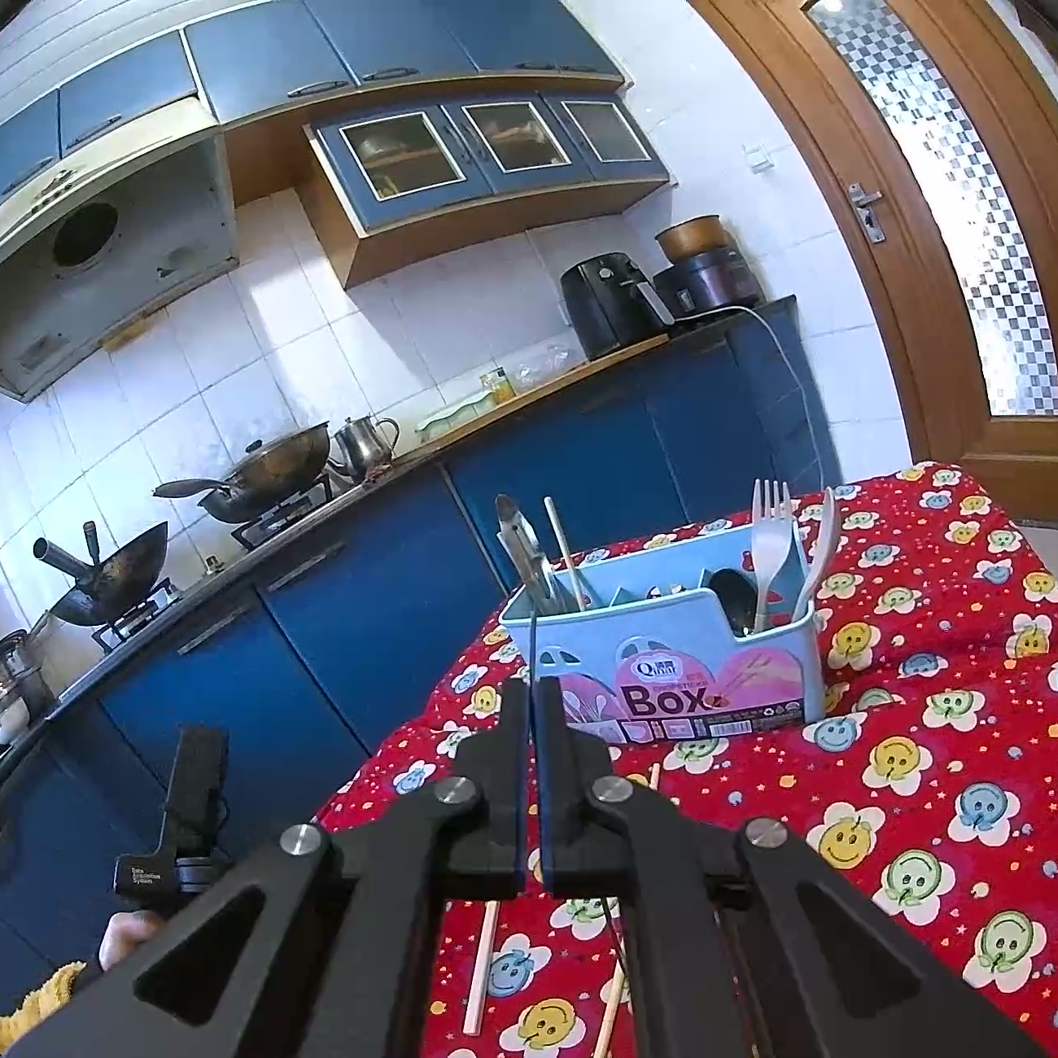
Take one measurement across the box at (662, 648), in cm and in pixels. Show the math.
True span: about 12.6 cm
Edge pixels: (645, 549), (679, 740)
Apparent span = sqrt((679 - 645)^2 + (740 - 549)^2) = 194 px
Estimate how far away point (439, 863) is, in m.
0.07
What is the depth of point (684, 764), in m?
0.28
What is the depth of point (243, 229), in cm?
100.7
